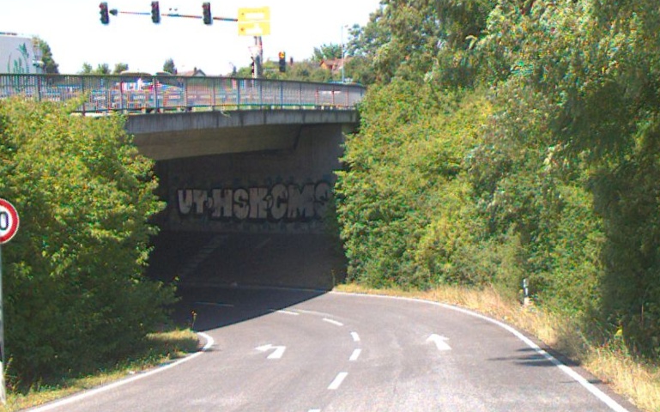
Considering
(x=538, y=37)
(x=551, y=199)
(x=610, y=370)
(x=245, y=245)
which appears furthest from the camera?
(x=245, y=245)

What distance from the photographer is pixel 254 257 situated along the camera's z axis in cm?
5834

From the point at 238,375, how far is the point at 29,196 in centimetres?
441

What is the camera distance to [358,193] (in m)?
53.0

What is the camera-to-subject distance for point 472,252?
43699 mm

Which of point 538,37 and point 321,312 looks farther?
point 321,312

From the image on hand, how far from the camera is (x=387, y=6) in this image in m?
63.2

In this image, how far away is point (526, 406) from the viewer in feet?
50.4

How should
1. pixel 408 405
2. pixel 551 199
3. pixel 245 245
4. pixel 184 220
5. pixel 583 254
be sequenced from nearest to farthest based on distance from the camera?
pixel 408 405, pixel 583 254, pixel 551 199, pixel 245 245, pixel 184 220

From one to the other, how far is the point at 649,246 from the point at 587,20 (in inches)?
297

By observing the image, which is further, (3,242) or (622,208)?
(622,208)

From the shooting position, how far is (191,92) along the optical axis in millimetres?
41740

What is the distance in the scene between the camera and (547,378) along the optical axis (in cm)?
1868

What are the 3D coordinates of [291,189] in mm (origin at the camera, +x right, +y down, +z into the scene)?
(-1691, -679, 60560)

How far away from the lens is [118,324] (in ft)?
91.9

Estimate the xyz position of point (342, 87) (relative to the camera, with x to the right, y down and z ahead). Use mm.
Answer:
(551, -4727, 58024)

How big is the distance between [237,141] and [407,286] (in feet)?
30.9

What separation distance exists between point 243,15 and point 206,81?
126ft

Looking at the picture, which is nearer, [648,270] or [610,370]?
[610,370]

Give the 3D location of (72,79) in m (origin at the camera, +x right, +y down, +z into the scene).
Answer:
(-6.28, -2.93, 34.12)

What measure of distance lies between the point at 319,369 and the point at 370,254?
3075 cm

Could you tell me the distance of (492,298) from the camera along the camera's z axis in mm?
36375

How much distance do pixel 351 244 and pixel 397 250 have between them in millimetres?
4094
